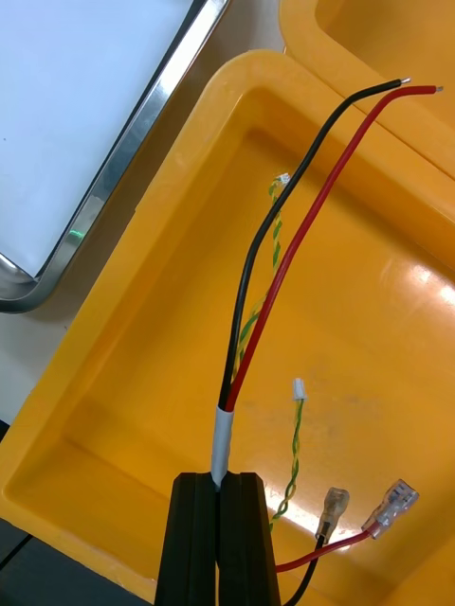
Input: From the camera's viewpoint, is the spot at pixel (86, 319) closer in than the spot at pixel (330, 229)?
Output: yes
Input: distance from the spot at pixel (336, 381) to the spot at pixel (86, 319)? A rough figure will do.
Output: 0.17m
Input: Distance from the spot at pixel (23, 252) to the spot at pixel (163, 300)? A rough figure will do.
Output: 0.10m
Input: What's the distance from my viewpoint to the spot at pixel (23, 252)? A rough figure will do.
Output: 0.26m
Input: How far does the spot at pixel (163, 300) lie from the point of view of this shot? A rough figure will do.
Output: 0.26m
Input: Find which of the spot at pixel (29, 508) and the spot at pixel (290, 444) lies farther from the camera.
Output: the spot at pixel (290, 444)
Input: Quick one: depth of the spot at pixel (336, 381)? A rough figure will do.
Output: 0.27m
